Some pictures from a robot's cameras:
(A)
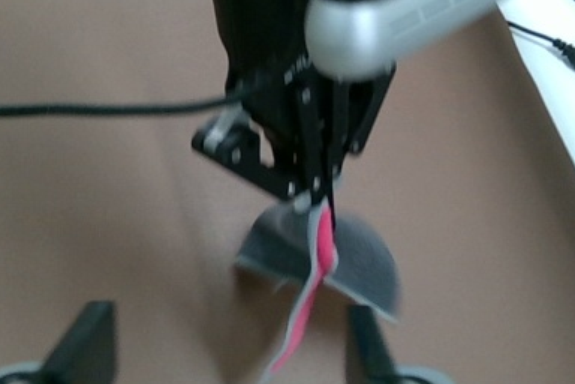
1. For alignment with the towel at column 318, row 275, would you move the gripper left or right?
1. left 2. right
2
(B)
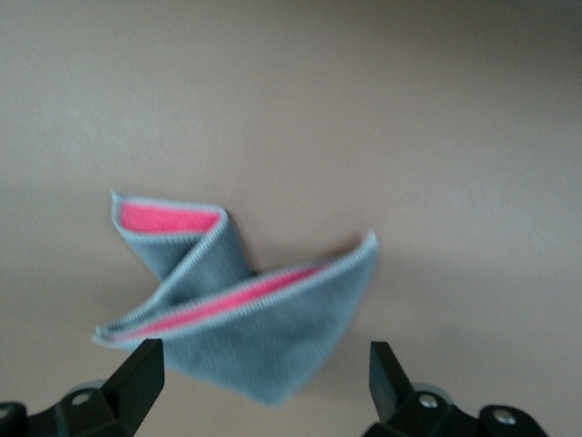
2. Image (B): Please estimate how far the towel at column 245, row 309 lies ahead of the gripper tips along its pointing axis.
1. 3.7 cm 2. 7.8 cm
2
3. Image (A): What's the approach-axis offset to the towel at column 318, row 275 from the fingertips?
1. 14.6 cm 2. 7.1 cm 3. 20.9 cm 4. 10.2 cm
3
